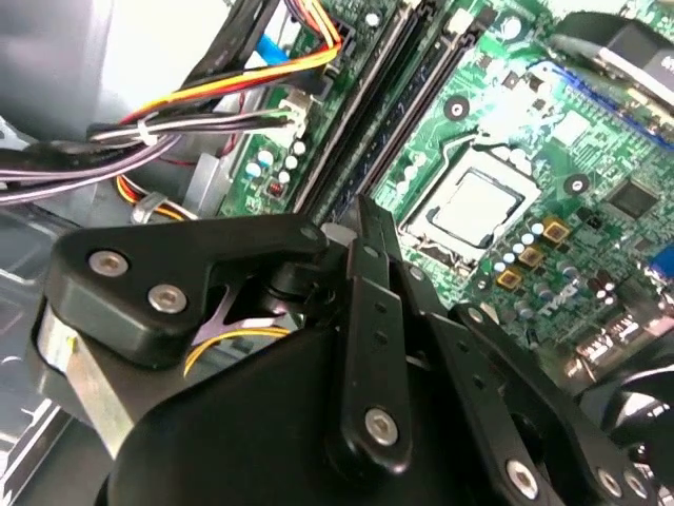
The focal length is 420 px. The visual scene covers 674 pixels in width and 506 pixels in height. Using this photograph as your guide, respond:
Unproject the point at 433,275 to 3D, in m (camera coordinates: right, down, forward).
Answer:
(0.058, 0.016, 0.250)

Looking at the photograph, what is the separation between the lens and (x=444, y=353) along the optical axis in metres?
0.091

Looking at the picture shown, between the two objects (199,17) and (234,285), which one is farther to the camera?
(199,17)

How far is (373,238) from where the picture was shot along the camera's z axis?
0.459ft

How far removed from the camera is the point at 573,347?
0.267m

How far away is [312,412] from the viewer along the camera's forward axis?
70mm

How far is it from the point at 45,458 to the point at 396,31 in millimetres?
252

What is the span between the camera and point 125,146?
6.36 inches

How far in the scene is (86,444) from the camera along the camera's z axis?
217 mm

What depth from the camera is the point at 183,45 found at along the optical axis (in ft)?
0.686

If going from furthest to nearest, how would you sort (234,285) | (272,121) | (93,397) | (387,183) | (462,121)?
(387,183) → (462,121) → (272,121) → (234,285) → (93,397)

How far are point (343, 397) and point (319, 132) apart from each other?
0.163m

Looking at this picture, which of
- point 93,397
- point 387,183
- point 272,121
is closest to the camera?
point 93,397

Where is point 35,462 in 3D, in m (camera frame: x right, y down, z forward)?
(-0.134, 0.095, 0.184)

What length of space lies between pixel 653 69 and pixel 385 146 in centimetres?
10.8

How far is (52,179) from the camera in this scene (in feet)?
0.502

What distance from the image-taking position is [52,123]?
0.239 m

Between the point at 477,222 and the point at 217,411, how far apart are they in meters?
0.189

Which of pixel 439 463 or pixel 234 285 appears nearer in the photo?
pixel 439 463

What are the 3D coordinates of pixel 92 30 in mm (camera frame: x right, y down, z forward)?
(-124, -112, 210)

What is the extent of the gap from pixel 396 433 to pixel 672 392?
0.649 ft

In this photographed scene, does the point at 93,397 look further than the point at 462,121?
No

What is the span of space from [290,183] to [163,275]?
0.146 meters
